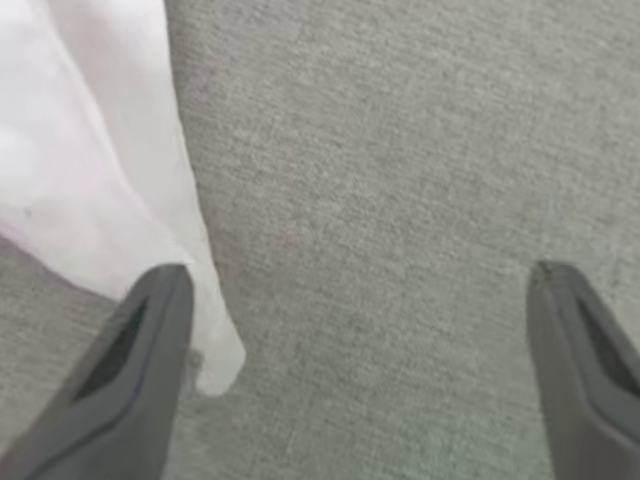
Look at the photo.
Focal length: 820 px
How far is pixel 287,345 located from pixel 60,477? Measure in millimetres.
Best guess: 104 mm.
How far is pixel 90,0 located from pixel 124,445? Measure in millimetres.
Best guess: 113 mm.
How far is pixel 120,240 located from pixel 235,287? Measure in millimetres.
Best guess: 48 mm.
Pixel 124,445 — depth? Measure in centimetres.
Looks like 8.5 cm.
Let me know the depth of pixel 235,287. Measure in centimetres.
Looks like 18.3 cm.
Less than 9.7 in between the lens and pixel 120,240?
yes
